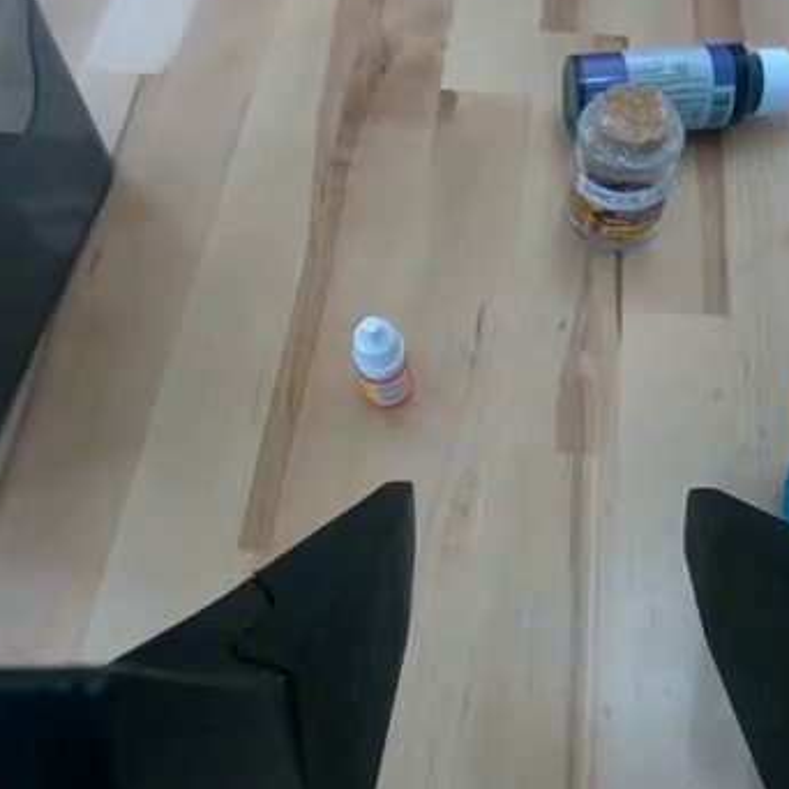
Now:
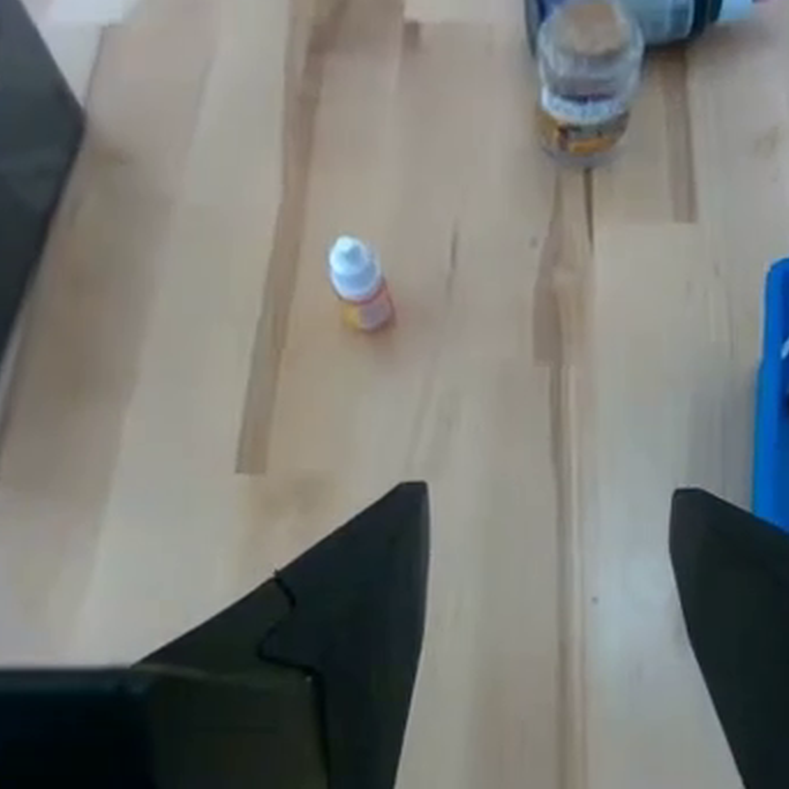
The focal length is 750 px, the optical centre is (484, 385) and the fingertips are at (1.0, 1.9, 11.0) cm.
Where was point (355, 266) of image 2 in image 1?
[379, 346]
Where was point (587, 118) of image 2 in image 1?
[623, 206]
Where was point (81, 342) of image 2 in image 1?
[91, 399]
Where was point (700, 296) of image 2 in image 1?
[729, 392]
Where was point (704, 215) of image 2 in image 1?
[736, 308]
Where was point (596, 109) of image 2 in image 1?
[633, 198]
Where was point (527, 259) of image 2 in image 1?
[554, 342]
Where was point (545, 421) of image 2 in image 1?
[565, 514]
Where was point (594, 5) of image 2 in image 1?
[636, 95]
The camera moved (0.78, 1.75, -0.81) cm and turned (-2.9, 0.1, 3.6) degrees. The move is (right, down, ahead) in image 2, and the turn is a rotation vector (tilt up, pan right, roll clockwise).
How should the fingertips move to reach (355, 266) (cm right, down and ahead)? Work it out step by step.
Match in image 1: (379, 346)
Lens distortion: small
With the camera's turn undone = (379, 346) rotated by (2.9, -0.1, -3.6) degrees = (374, 315)
Disparity in y = 315 − 266 = 49 px
Pixels from centre = 315 − 385 = -70 px
Depth = (focal length × move down − pixels from centre × move ahead) / disparity = (750 × 1.75 − (-70) × (-0.81)) / 49 = (1312.5 − 56.7) / 49 = 1255.8 / 49 = 25.6 cm
Right of the camera = (x − centre x) × depth / focal length = (355 − 484) × 25.6 / 750 = -4.4 cm
Down from the camera = (y − centre y) × depth / focal length = (266 − 385) × 25.6 / 750 = -4.1 cm
From the fingertips = (right, down, depth) − fingertips = (-4.4, -4.1, 25.6) − (1.0, 1.9, 11.0) = (-5.4, -6.0, 14.6) cm
Would the fingertips close on that exact spot? no
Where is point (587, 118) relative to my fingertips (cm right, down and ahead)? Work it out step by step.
Match in image 1: (623, 206)
Lens distortion: small
With the camera's turn undone = (623, 206) rotated by (2.9, -0.1, -3.6) degrees = (611, 157)
Disparity in y = 157 − 118 = 39 px
Pixels from centre = 157 − 385 = -228 px
Depth = (focal length × move down − pixels from centre × move ahead) / disparity = (750 × 1.75 − (-228) × (-0.81)) / 39 = (1312.5 − 184.68) / 39 = 1127.82 / 39 = 28.9 cm
Right of the camera = (x − centre x) × depth / focal length = (587 − 484) × 28.9 / 750 = 4.0 cm
Down from the camera = (y − centre y) × depth / focal length = (118 − 385) × 28.9 / 750 = -10.3 cm
From the fingertips = (right, down, depth) − fingertips = (4.0, -10.3, 28.9) − (1.0, 1.9, 11.0) = (3.0, -12.2, 17.9) cm
Would the fingertips close on that exact spot? no
